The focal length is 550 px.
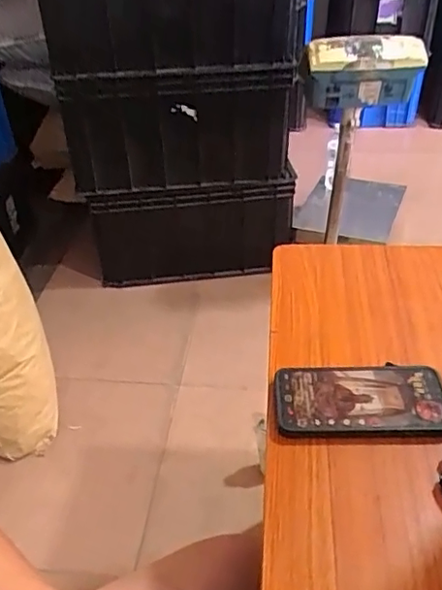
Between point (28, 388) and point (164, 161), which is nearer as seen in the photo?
point (28, 388)

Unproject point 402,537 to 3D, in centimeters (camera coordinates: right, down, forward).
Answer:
(14.3, 19.0, 42.0)

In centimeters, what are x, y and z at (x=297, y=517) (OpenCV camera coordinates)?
(6.3, 18.4, 44.3)

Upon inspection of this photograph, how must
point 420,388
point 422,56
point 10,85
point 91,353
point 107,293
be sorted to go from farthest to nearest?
point 10,85 → point 107,293 → point 91,353 → point 422,56 → point 420,388

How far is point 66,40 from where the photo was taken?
144.7 cm

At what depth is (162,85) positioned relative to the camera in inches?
56.72

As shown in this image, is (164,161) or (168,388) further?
(164,161)

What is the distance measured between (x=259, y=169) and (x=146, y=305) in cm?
52.6

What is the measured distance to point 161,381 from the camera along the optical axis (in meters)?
1.451

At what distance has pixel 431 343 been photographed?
0.629 metres

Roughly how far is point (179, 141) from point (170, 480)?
93.5 cm

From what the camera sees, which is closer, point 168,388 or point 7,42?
point 168,388

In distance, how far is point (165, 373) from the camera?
1477 mm

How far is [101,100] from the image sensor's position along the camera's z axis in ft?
4.944

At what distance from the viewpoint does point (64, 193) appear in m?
2.261

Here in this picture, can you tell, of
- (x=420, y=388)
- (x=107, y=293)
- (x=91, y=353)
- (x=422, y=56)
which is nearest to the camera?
(x=420, y=388)

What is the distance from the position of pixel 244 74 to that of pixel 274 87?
0.095 metres

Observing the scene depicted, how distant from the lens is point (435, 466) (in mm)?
467

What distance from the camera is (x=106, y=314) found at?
5.584 feet

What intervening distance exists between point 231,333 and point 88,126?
68.9 cm

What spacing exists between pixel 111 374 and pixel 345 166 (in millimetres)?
880

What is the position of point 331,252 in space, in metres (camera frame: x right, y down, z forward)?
(0.147, -0.055, 0.745)

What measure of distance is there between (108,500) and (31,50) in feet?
4.967
